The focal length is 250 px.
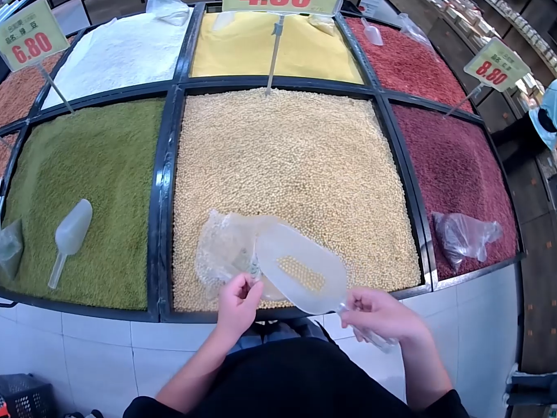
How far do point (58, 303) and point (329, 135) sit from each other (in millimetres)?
1007

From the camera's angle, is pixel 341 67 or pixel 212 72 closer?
pixel 212 72

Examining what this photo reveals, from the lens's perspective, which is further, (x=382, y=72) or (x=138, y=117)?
(x=382, y=72)

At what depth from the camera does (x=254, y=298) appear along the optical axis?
42.2cm

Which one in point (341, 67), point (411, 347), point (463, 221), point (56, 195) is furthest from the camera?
point (341, 67)

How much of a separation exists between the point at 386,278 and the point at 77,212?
912 millimetres

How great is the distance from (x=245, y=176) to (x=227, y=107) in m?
0.293

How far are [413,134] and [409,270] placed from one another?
1.737ft

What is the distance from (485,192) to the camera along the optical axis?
812 millimetres

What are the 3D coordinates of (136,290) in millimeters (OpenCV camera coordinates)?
(-376, 217, 572)

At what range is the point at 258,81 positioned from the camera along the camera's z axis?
2.724 feet

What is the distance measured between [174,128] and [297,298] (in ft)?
2.027

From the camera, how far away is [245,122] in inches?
30.47

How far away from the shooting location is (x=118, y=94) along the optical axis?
0.736 m

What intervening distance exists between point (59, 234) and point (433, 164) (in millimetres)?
1278

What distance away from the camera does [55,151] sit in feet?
1.790

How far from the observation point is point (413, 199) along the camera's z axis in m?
0.758

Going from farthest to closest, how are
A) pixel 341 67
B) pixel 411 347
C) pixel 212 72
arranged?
pixel 341 67, pixel 212 72, pixel 411 347

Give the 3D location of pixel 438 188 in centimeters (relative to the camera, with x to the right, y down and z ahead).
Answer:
(60.6, -8.2, 81.4)

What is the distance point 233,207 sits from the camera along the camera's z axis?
26.67 inches

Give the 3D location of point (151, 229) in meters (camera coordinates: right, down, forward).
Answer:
(-0.338, 0.054, 0.613)

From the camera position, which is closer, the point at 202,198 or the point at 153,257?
the point at 153,257

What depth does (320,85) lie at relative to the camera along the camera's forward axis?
0.876 metres
